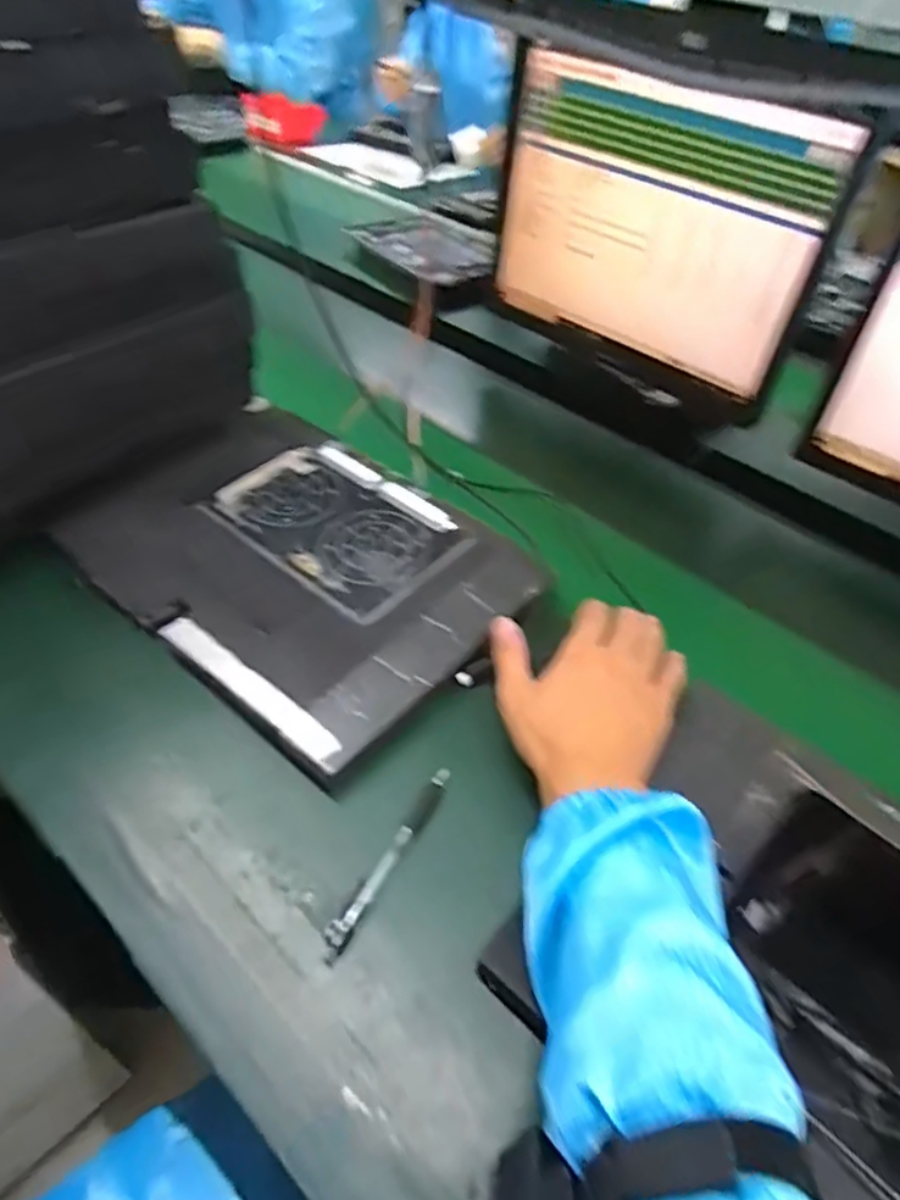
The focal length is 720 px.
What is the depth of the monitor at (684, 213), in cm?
78.4
